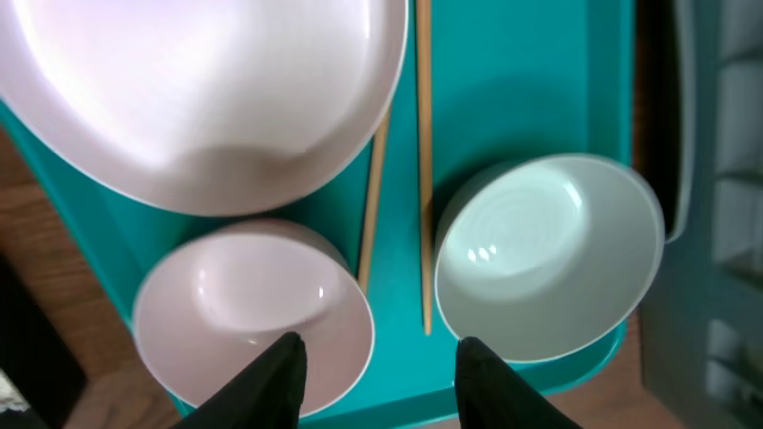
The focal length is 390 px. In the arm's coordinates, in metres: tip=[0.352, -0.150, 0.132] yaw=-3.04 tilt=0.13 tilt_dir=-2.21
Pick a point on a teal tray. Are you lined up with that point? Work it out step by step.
Teal tray: pixel (533, 57)
Going straight down, the gripper lands at: (361, 191)
Error right in the image ~ 0.090 m
Error up in the image ~ 0.071 m
Image right, in the arm's axes = (cos(yaw), sin(yaw)) = (cos(-3.04), sin(-3.04)) = (-0.995, -0.101)
Image up, in the arm's axes = (-sin(yaw), cos(yaw)) = (0.101, -0.995)
Move = error right * image right + error up * image up = 0.090 * (-0.995, -0.101) + 0.071 * (0.101, -0.995) = (-0.082, -0.080) m
Target = tip + move = (0.352, -0.150) + (-0.082, -0.080) = (0.270, -0.230) m
Distance to move = sqrt((-0.082)**2 + (-0.080)**2) = 0.115 m
Lined up (within 0.02 m)? 0.115 >= 0.02, so no
